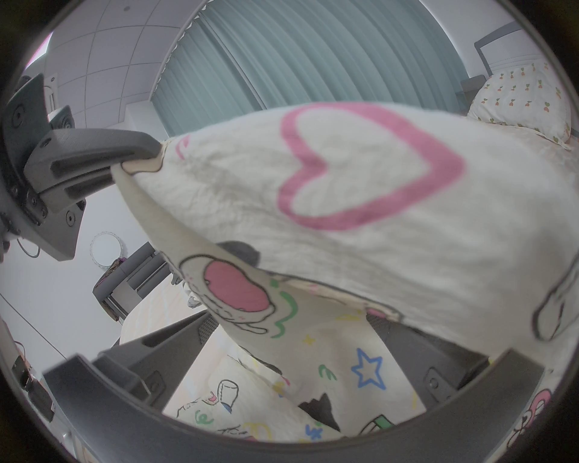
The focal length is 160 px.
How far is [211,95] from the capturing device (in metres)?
1.126

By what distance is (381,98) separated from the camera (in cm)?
80.1
